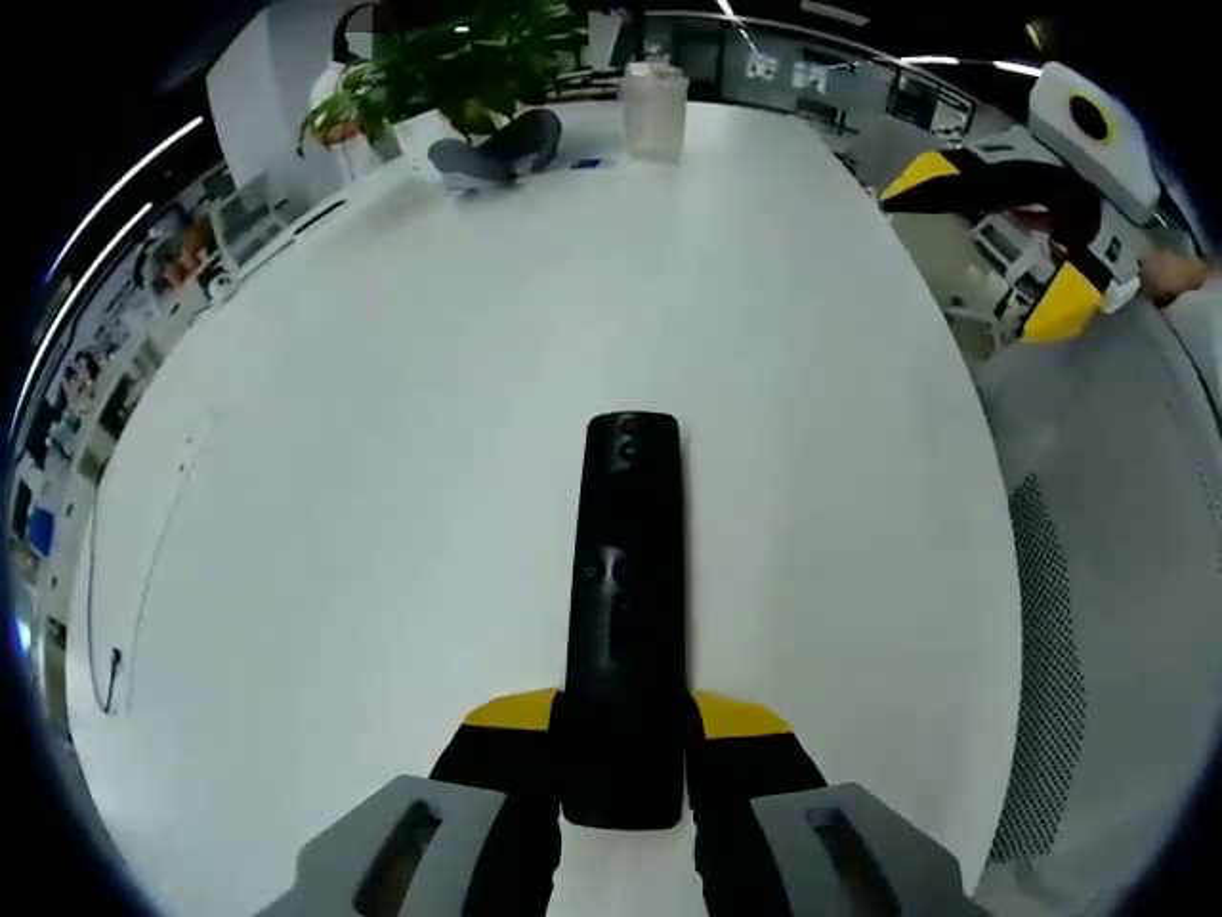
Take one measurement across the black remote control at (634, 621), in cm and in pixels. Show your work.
Actual size ≈ 3.6 cm
Edge pixels: (569, 621), (684, 621)
Apparent size = 684 − 569 = 115 px
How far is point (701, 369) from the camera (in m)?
0.194
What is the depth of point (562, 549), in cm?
15.2
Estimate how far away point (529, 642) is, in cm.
13.5
